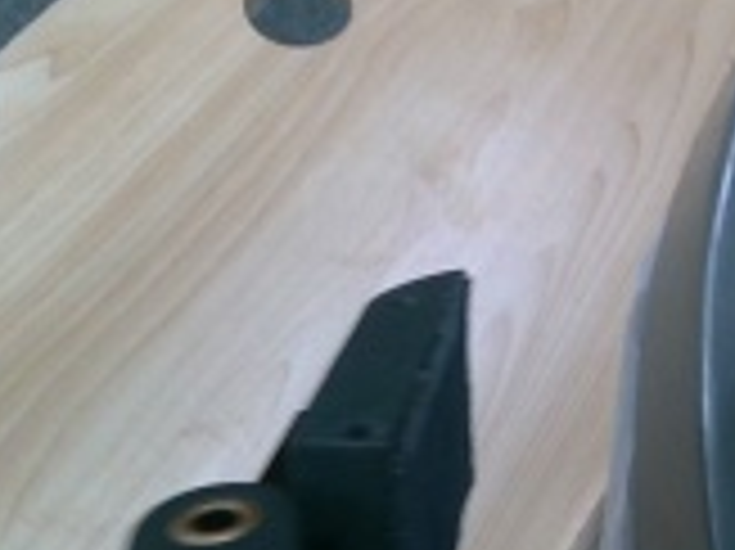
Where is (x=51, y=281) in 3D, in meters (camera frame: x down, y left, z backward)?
(0.003, 0.122, -0.425)

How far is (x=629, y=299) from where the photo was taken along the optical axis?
415 millimetres

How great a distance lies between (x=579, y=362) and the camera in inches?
15.93

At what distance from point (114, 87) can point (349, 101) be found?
0.330ft

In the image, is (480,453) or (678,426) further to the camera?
(480,453)

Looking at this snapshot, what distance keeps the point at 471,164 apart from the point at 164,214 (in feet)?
0.432

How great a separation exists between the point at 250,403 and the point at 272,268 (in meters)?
0.059

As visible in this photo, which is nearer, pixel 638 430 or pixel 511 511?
pixel 638 430

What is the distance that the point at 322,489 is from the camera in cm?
7.5

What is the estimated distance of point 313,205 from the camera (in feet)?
1.438

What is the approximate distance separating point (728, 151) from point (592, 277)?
0.315m

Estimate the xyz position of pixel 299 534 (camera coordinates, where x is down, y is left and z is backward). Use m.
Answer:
(0.019, 0.005, -0.072)

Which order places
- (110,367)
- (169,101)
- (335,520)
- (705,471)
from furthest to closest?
(169,101), (110,367), (705,471), (335,520)

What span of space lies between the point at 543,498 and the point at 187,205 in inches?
7.62

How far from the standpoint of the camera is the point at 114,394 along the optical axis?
15.90 inches

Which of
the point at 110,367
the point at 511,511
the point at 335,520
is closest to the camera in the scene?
the point at 335,520

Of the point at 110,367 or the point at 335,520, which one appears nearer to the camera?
the point at 335,520

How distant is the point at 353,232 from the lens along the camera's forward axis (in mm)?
432

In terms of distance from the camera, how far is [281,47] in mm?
474

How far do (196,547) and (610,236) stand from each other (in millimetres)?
380

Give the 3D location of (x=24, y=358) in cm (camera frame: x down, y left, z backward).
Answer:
(3.2, 12.8, -41.1)

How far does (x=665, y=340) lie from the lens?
0.109 meters

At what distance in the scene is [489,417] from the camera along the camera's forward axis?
396mm
